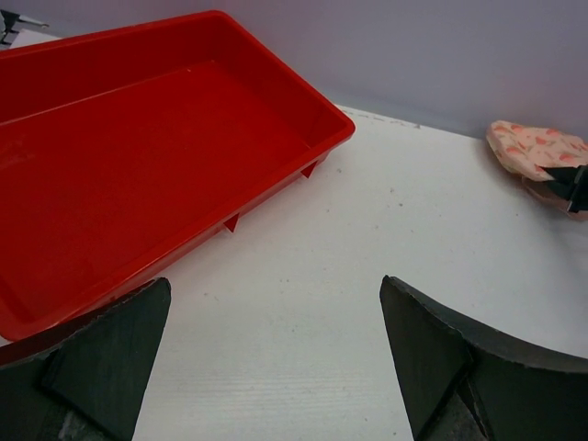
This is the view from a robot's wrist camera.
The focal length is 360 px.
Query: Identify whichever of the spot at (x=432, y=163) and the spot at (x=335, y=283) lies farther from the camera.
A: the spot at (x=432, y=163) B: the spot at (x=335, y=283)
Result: A
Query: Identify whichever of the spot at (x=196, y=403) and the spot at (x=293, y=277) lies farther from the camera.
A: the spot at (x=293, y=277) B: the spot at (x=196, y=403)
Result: A
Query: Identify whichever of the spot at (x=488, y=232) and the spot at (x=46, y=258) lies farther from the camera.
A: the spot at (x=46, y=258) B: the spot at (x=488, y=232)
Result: B
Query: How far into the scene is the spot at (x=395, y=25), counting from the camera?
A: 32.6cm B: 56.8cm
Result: B
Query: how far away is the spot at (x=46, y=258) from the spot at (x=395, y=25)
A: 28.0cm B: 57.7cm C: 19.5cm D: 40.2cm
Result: B
